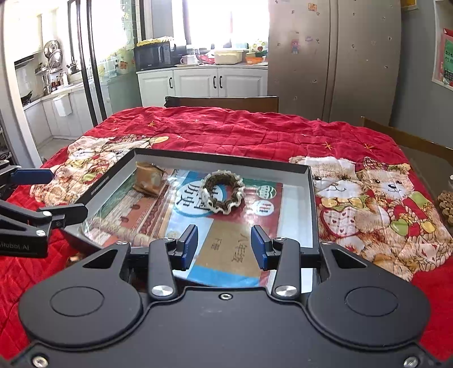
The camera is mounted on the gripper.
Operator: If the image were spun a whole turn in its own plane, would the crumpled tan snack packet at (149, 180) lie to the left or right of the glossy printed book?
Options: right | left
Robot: left
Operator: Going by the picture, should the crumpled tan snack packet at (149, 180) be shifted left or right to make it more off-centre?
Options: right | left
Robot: left
